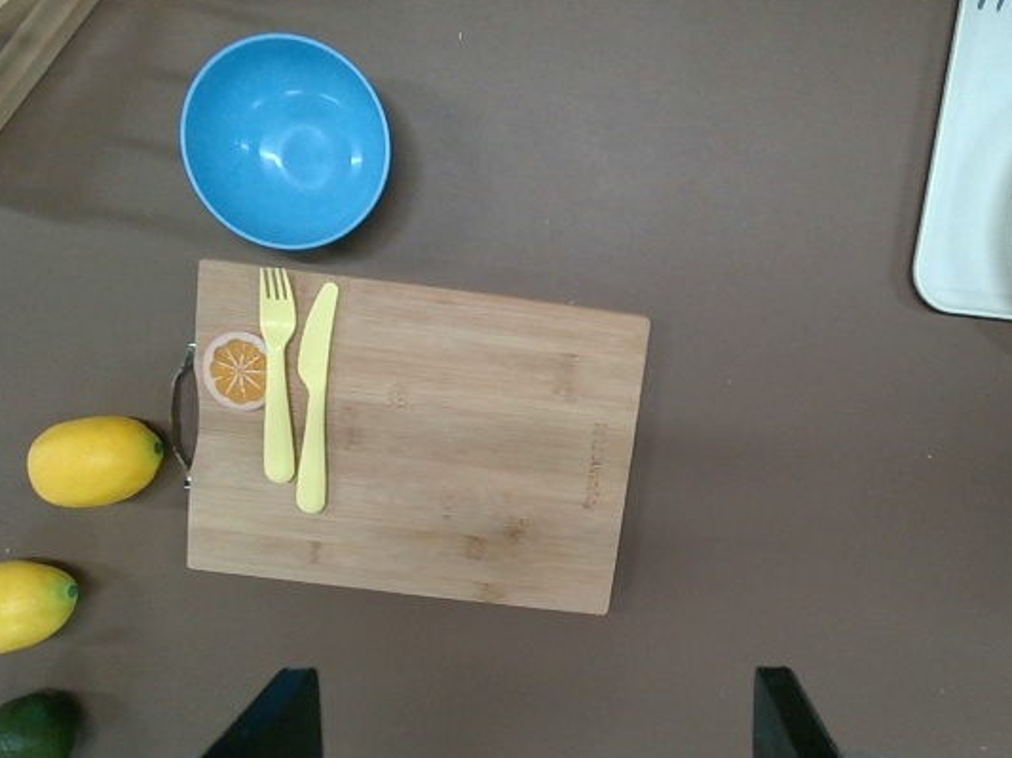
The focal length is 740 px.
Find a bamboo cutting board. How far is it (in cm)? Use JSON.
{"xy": [430, 447], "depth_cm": 55.4}
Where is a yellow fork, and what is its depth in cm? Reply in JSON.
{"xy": [276, 375], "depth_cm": 53.4}
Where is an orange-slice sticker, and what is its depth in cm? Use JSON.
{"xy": [236, 371], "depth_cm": 53.5}
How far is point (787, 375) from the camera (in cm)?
56.7
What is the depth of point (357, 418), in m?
0.55
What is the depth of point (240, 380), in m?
0.54
